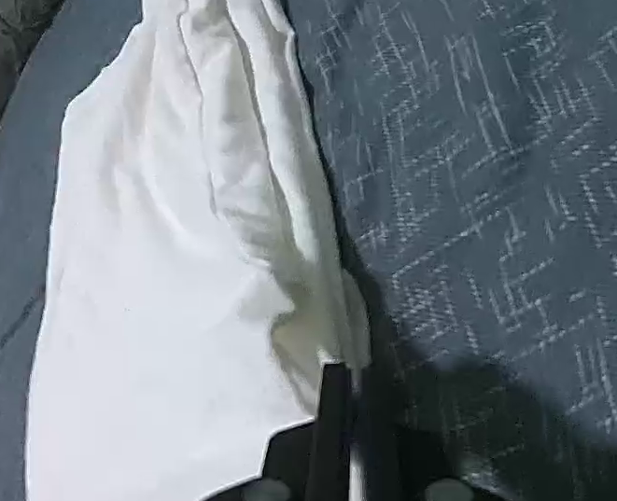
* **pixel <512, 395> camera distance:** 0.120 m
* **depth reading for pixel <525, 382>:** 0.119 m
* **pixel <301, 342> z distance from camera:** 0.151 m
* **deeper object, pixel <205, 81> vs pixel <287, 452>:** Pixel <205, 81>
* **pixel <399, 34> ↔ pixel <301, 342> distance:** 0.107 m
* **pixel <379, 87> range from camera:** 0.183 m
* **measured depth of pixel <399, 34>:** 0.183 m
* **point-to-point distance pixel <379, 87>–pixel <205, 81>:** 0.080 m
